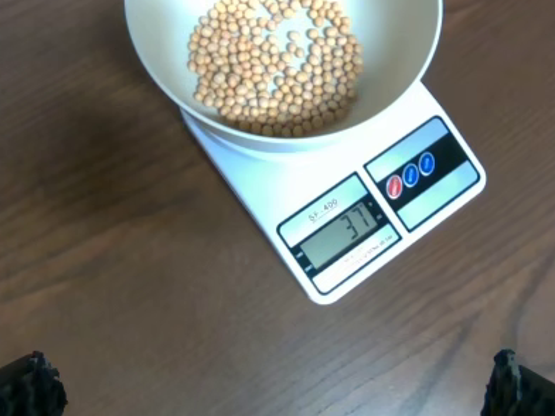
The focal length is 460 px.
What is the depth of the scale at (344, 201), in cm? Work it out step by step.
Physical size ≈ 15.0 cm
Edges: (250, 213), (424, 88)
Size in the image = √((424 - 250)² + (213 - 88)²) = 214 px
Distance from the camera = focal length · physical size / size in the image = 460 · 15.0 / 214 = 32.2 cm
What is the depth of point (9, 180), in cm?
31.5
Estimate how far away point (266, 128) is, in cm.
28.4
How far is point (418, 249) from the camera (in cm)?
32.2
